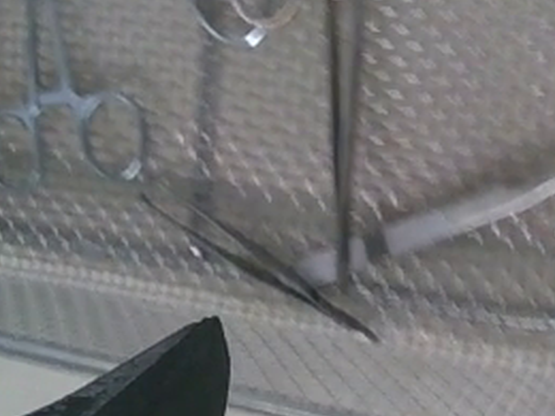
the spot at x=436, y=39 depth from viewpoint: 0.29 meters
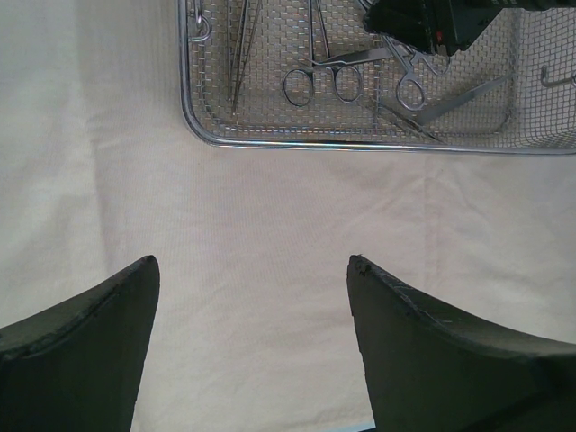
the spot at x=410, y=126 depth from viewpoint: 0.36 meters
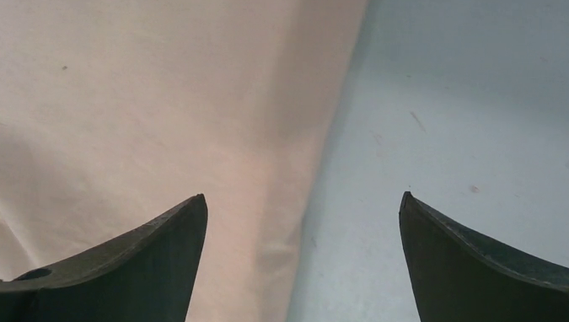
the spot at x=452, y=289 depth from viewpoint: 0.10 meters
